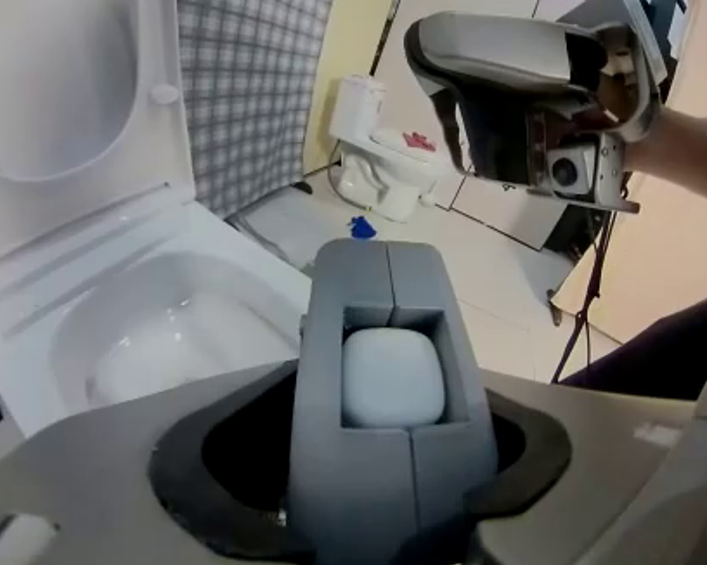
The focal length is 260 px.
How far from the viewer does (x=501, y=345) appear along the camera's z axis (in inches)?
37.71

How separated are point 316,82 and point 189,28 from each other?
0.717 metres

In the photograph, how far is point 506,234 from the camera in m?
1.719

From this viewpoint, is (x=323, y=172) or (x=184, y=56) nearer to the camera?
(x=184, y=56)

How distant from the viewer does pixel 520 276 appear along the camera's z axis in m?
1.372

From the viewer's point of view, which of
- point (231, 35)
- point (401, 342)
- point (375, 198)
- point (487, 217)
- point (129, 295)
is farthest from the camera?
point (487, 217)

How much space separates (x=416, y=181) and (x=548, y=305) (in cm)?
97.9

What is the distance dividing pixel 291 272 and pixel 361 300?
26.7 centimetres

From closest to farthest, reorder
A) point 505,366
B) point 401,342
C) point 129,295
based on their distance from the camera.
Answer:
point 401,342 < point 129,295 < point 505,366

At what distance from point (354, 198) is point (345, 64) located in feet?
2.421

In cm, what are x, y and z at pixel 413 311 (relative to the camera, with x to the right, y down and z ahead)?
(2.2, 1.1, 9.6)

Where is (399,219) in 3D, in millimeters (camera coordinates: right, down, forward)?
(256, -345, 1398)

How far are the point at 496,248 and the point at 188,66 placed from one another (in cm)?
174.0

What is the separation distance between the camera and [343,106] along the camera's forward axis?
1.052 m

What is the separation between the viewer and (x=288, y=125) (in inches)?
37.15

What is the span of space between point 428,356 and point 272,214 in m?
1.158

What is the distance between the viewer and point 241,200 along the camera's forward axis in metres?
0.943

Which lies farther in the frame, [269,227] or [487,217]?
[487,217]

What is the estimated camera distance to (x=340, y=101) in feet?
3.421

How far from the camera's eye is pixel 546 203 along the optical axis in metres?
1.494

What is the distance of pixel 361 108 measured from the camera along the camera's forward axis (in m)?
1.034

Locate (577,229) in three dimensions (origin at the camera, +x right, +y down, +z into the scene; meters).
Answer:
(1.731, -0.328, 1.628)

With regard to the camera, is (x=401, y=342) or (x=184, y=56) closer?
(x=401, y=342)
